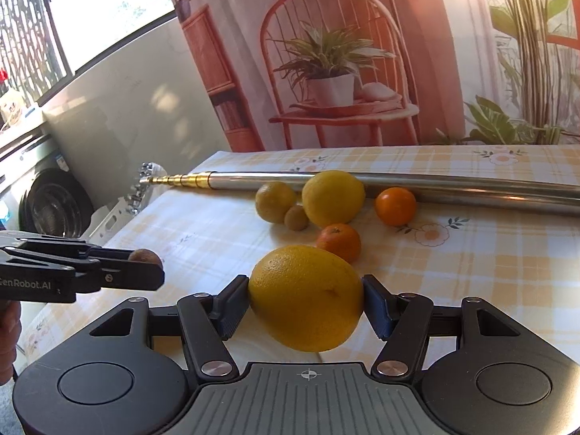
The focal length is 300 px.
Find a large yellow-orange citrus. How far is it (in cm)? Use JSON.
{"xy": [306, 297], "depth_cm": 11.6}
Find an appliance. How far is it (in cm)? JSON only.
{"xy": [52, 204], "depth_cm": 112.4}
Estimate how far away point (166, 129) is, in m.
1.246
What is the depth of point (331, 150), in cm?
47.9
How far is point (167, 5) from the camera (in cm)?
108.1
